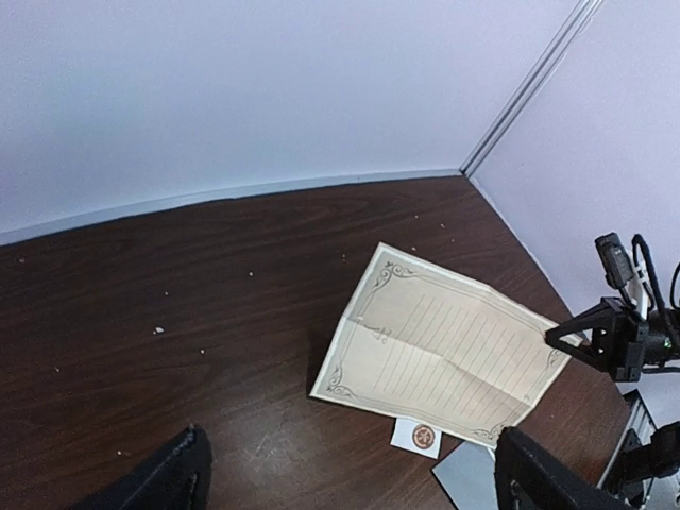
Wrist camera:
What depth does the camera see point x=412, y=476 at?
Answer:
36.3 cm.
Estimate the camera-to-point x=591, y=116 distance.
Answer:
60.5 cm.
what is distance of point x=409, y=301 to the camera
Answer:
36.2 cm.
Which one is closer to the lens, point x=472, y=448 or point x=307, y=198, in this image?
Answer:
Point x=472, y=448.
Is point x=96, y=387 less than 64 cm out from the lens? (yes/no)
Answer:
Yes.
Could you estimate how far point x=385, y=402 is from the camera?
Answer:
39.8 cm.
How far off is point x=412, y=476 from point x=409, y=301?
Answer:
20.8 cm.
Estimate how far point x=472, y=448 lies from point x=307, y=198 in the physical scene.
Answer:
44.6 cm.
